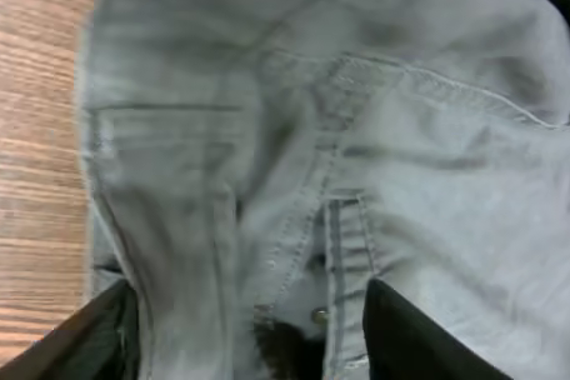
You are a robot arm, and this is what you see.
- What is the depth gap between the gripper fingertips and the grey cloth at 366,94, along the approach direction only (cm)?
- 9.5 cm
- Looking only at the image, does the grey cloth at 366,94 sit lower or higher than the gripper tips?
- higher
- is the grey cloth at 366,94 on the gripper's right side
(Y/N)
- Y
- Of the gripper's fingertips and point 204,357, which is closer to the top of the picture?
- the gripper's fingertips
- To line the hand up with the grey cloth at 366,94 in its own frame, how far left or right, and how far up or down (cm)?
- right 4.8 cm and up 2.0 cm
